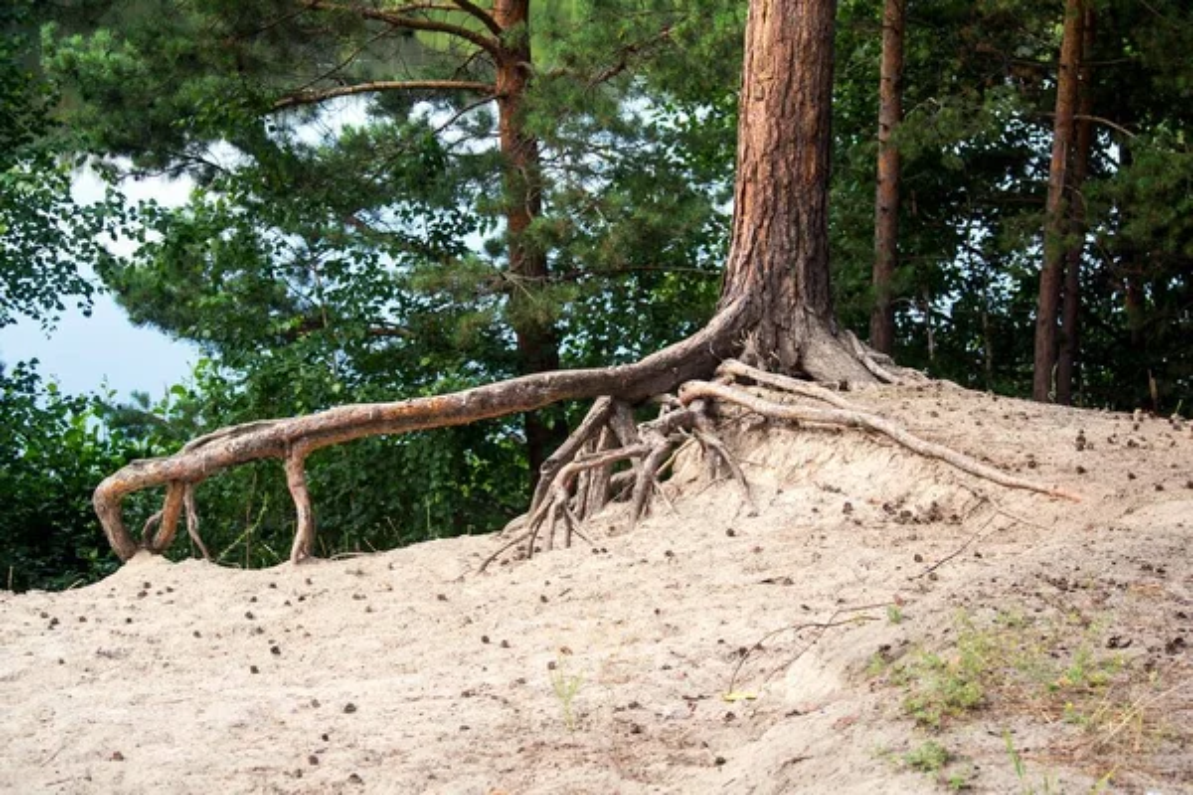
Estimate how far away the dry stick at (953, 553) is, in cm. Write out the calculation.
Opposite edges: (917, 579), (1000, 511)
Real size ≈ 44.9 cm
Size in pixels = √((1000 − 917)² + (579 − 511)²) = 107 px
Focal length ≈ 1660 px
Depth = focal length × real size / size in pixels = 1660 × 44.9 / 107 = 696.6 cm
